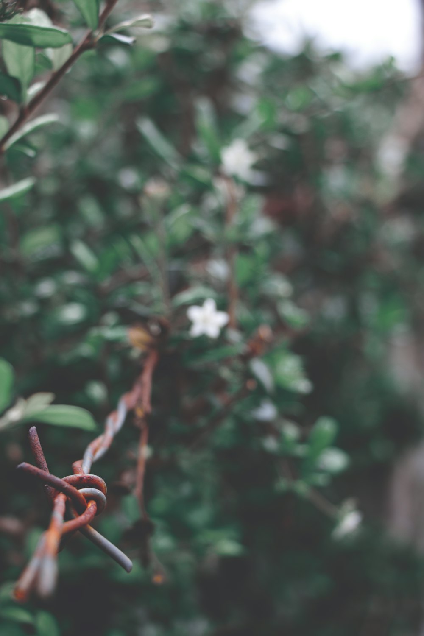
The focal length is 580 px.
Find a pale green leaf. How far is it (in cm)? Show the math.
Position in the image: (65, 417)
Endpoints: (24, 417), (95, 422)
Apparent size = √((95 − 24)² + (422 − 417)²) = 71 px
Actual size ≈ 2.8 cm
Distance from the camera = focal length × actual size / apparent size = 580 × 2.8 / 71 = 22.9 cm
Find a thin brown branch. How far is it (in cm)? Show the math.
Position in the image: (144, 425)
Endpoints: (143, 517), (151, 349)
Apparent size = √((151 − 143)² + (517 − 349)²) = 168 px
Actual size ≈ 6.5 cm
Distance from the camera = focal length × actual size / apparent size = 580 × 6.5 / 168 = 22.4 cm
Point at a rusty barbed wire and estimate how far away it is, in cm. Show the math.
Position in the image: (73, 502)
Endpoints: (24, 600), (142, 372)
Apparent size = √((142 − 24)² + (600 − 372)²) = 257 px
Actual size ≈ 7.0 cm
Distance from the camera = focal length × actual size / apparent size = 580 × 7.0 / 257 = 15.8 cm
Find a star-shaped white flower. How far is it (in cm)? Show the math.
Position in the image: (207, 319)
Endpoints: (188, 317), (227, 320)
Apparent size = √((227 − 188)² + (320 − 317)²) = 39 px
Actual size ≈ 1.7 cm
Distance from the camera = focal length × actual size / apparent size = 580 × 1.7 / 39 = 25.3 cm
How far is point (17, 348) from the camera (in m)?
0.32
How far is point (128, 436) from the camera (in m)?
0.28
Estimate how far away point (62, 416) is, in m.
0.23
